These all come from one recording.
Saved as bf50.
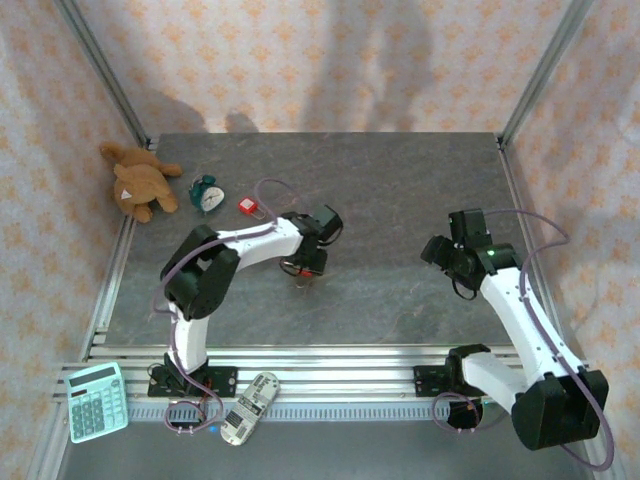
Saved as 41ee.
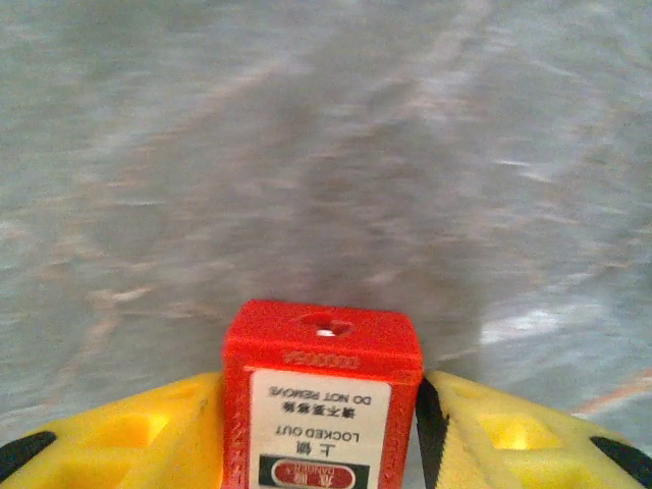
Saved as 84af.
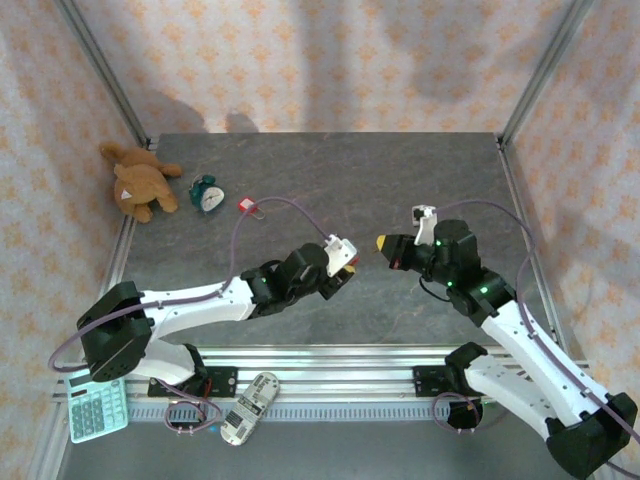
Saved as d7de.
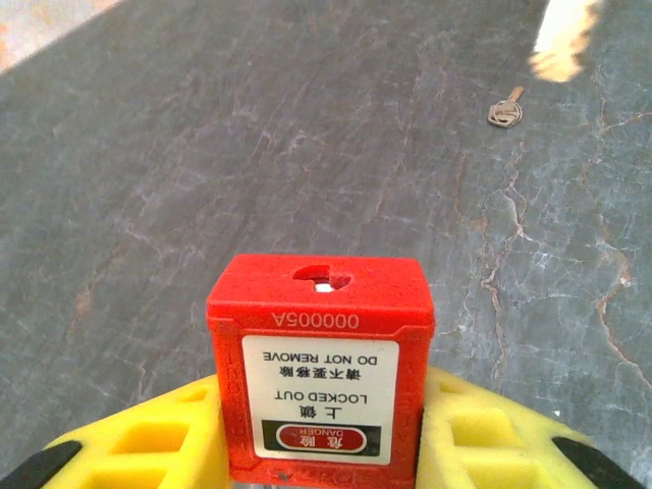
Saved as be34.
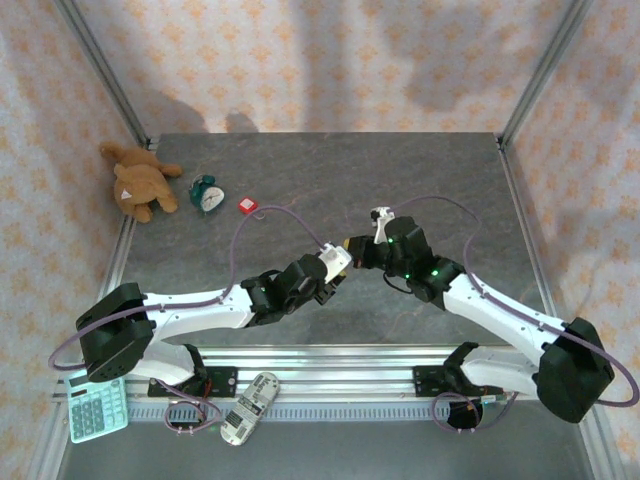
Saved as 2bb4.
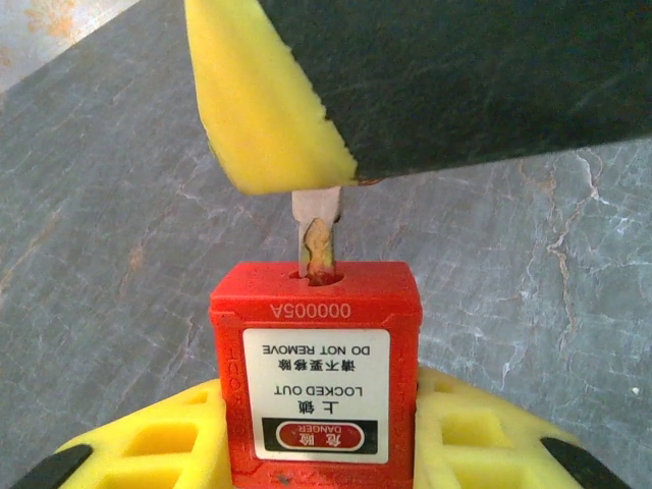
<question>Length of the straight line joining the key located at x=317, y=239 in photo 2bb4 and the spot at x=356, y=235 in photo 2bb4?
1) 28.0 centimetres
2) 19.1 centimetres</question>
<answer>2</answer>
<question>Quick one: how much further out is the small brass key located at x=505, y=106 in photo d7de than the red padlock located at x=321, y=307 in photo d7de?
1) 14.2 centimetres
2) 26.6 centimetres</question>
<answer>2</answer>
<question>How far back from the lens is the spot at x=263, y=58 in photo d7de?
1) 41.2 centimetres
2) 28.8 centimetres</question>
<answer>1</answer>
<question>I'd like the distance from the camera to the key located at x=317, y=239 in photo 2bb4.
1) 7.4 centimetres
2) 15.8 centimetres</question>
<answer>1</answer>
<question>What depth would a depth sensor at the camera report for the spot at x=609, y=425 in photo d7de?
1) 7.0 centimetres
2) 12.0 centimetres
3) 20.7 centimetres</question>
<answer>3</answer>
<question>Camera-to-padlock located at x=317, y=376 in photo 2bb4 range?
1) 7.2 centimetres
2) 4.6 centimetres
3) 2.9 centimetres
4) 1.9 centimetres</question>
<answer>1</answer>
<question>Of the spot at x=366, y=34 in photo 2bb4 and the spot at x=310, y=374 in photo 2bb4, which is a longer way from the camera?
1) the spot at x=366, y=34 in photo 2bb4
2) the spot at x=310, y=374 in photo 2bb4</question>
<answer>2</answer>
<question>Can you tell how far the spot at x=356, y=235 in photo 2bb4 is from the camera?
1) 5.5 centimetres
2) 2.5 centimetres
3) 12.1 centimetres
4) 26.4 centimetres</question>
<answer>4</answer>
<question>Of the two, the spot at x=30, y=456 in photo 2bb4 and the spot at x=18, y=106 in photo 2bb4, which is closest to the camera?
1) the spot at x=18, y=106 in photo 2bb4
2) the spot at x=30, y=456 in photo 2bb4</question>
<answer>2</answer>
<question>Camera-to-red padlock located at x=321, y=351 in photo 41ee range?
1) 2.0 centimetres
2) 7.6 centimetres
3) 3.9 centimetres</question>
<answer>2</answer>
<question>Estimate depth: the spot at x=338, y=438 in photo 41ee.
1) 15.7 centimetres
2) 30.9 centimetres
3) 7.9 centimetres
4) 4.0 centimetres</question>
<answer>3</answer>
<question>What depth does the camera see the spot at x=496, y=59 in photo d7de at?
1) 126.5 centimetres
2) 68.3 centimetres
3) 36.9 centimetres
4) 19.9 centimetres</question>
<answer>3</answer>
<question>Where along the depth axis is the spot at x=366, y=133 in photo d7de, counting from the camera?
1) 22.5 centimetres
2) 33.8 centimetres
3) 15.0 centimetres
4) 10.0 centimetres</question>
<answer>2</answer>
